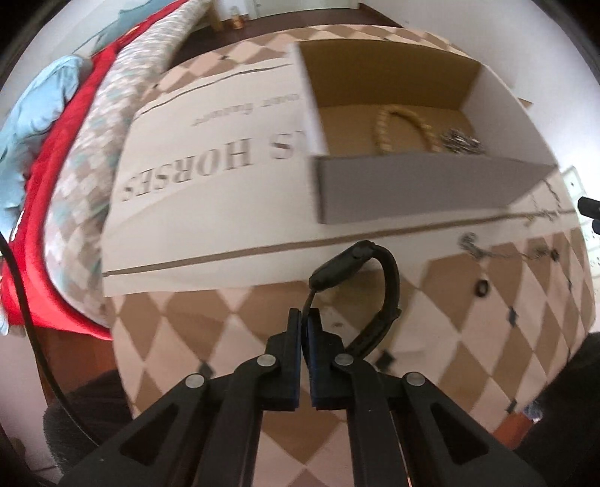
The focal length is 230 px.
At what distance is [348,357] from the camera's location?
78 mm

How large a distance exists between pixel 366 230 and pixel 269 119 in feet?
0.433

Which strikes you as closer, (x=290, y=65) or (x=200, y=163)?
(x=200, y=163)

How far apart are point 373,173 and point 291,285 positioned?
8.4 centimetres

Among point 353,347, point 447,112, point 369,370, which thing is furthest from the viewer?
point 447,112

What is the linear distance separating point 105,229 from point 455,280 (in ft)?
1.047

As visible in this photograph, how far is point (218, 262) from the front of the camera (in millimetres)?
153

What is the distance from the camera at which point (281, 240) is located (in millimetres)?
152

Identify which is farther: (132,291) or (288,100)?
(288,100)

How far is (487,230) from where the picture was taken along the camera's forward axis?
0.458 ft

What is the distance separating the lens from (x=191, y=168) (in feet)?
0.579

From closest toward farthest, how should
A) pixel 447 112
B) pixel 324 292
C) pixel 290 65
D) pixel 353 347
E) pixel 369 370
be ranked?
pixel 369 370 < pixel 353 347 < pixel 324 292 < pixel 447 112 < pixel 290 65

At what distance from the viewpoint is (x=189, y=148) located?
0.183 metres

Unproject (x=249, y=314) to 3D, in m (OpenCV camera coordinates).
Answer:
(-0.033, 0.038, 0.142)

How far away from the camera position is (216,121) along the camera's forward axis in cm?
18.8

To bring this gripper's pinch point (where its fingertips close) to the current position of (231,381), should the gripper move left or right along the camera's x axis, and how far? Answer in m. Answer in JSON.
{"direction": "left", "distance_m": 0.022}

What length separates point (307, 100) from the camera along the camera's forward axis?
0.092m

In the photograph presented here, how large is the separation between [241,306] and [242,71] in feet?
0.882

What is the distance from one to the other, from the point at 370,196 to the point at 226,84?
0.226 metres

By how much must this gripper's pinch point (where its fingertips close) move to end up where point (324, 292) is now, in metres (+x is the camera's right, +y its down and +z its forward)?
(0.015, -0.011, 0.012)

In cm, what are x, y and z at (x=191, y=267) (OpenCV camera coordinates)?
(-8.0, 0.9, 15.4)

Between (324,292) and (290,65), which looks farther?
(290,65)

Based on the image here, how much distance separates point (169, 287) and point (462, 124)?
30.4 centimetres

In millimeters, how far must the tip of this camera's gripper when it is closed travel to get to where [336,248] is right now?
48

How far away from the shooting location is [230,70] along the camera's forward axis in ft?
0.700

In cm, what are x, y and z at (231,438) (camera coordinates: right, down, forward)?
(-1.7, 4.4, 4.0)

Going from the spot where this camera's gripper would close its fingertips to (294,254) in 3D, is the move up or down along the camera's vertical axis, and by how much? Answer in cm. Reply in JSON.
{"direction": "up", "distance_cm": 3.5}
